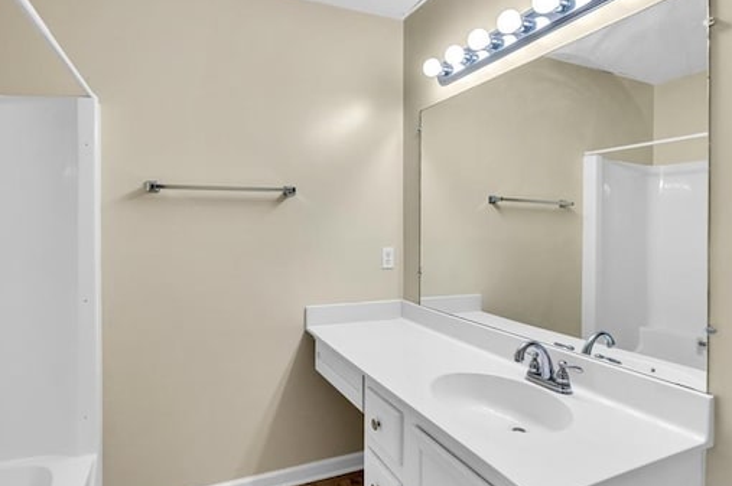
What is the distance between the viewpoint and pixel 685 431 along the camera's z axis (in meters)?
1.04

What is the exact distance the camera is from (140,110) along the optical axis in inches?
64.6

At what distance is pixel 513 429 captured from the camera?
4.00 ft

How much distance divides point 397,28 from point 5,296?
2.08 metres

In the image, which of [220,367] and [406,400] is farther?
[220,367]

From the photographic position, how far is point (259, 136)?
185cm

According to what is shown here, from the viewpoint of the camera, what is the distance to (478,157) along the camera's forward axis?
1.78 m

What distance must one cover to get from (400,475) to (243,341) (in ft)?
3.13

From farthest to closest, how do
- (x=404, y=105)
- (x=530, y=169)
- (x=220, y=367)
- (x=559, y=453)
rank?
(x=404, y=105) > (x=220, y=367) > (x=530, y=169) > (x=559, y=453)

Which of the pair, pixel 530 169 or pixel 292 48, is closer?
pixel 530 169

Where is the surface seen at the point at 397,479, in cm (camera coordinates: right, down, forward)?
(9, 68, 122)

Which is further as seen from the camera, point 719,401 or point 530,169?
point 530,169

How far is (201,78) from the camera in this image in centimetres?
174

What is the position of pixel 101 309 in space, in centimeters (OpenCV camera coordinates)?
(-106, 27, 161)

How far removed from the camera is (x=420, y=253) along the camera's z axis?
2074 mm

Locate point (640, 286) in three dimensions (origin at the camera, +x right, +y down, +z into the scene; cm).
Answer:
(77, 12, 121)

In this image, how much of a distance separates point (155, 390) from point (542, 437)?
1.49 metres

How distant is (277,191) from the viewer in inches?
73.6

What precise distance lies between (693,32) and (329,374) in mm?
1609

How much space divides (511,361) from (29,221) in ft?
5.85

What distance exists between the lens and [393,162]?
2.17m

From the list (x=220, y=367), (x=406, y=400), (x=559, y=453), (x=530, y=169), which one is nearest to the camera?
(x=559, y=453)

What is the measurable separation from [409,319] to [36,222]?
1632mm
